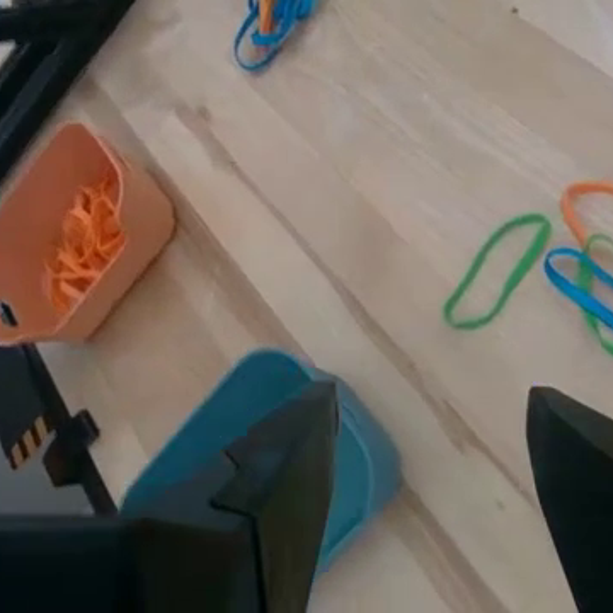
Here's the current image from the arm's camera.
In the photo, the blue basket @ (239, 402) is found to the left of the gripper.
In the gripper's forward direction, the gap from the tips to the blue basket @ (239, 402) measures eighteen centimetres.
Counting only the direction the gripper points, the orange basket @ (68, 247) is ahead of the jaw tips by thirty-two centimetres.
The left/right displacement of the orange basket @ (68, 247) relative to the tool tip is twenty-six centimetres to the left.
